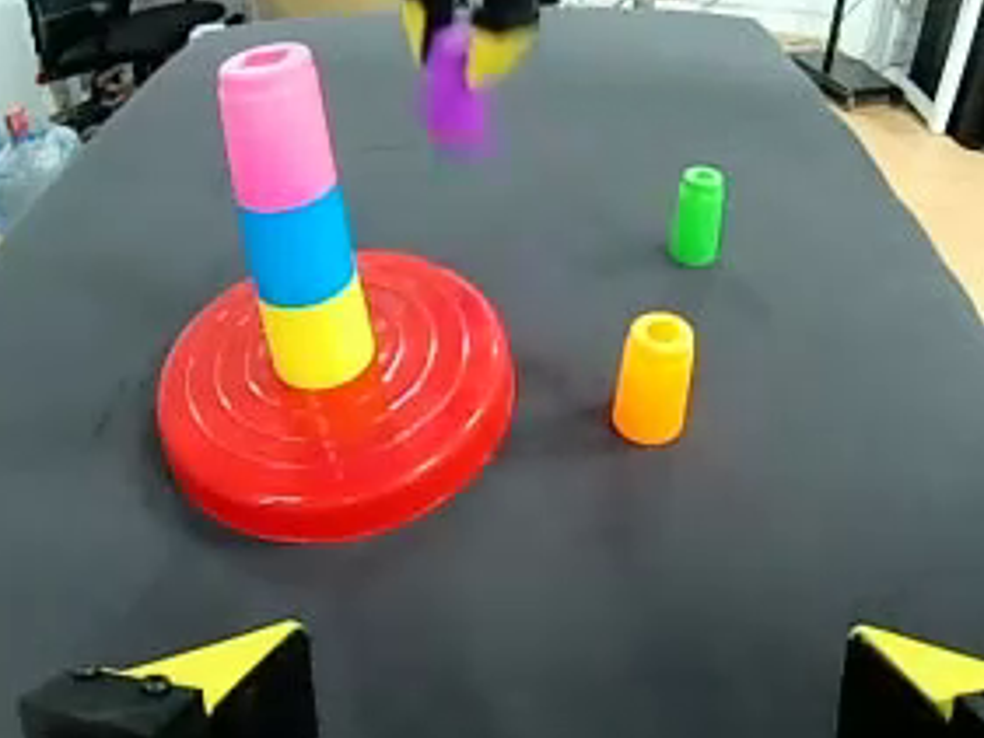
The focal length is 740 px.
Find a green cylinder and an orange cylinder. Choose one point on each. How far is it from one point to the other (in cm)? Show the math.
Green cylinder: pixel (698, 222), depth ~ 41.2 cm
Orange cylinder: pixel (660, 344), depth ~ 29.6 cm
Difference in the image plane ~ 8.3 cm
Depth difference = 41.2 - 29.6 = 11.6 cm
Straight-line distance = sqrt(difference in the image plane**2 + depth difference**2) = sqrt(8.3**2 + 11.6**2) = 14.3 cm
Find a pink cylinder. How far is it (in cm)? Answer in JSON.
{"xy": [271, 89], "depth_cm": 22.4}
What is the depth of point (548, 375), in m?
0.356
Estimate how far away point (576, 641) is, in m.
0.255
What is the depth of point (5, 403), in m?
0.317
